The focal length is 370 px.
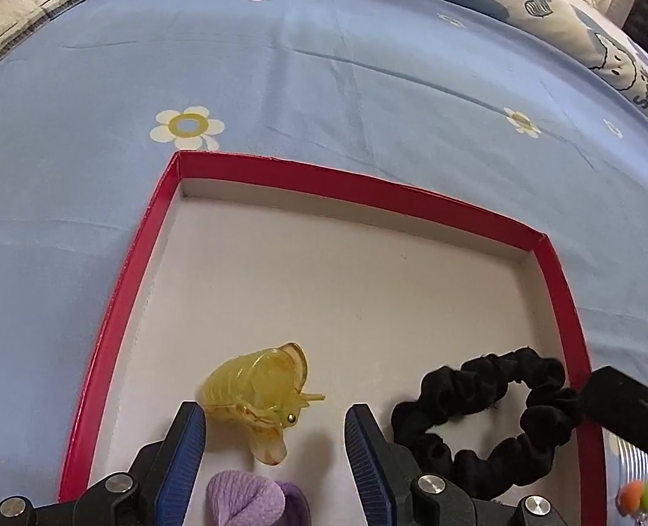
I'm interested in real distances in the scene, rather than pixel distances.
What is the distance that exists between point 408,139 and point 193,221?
0.536 ft

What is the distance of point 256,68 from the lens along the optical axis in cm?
27.4

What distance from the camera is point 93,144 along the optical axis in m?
0.20

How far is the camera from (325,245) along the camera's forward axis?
0.600 feet

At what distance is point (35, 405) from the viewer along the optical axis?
106 mm

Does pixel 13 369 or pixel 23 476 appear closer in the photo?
pixel 23 476

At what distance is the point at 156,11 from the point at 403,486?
483 mm

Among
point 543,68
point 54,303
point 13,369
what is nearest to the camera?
point 13,369

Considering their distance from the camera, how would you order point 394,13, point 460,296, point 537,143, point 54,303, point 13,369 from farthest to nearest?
point 394,13 → point 537,143 → point 460,296 → point 54,303 → point 13,369

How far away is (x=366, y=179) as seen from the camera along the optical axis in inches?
7.25

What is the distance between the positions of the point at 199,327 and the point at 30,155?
0.17 m

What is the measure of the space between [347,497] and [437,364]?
7.1 cm

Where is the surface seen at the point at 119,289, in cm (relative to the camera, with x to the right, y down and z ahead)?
(-7.2, 0.8, 11.9)

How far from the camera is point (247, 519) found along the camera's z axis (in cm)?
9.5

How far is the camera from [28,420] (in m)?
0.10

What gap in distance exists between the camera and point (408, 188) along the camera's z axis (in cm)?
18.8

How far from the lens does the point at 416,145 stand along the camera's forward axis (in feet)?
0.83

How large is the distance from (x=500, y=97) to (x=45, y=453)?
475 mm

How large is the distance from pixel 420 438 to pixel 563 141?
1.275 feet

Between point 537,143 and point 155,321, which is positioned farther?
point 537,143

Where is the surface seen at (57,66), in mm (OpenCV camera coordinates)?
(-235, -198, 249)

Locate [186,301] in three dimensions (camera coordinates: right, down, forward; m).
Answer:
(-0.058, 0.015, 0.150)

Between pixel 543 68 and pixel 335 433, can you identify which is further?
pixel 543 68
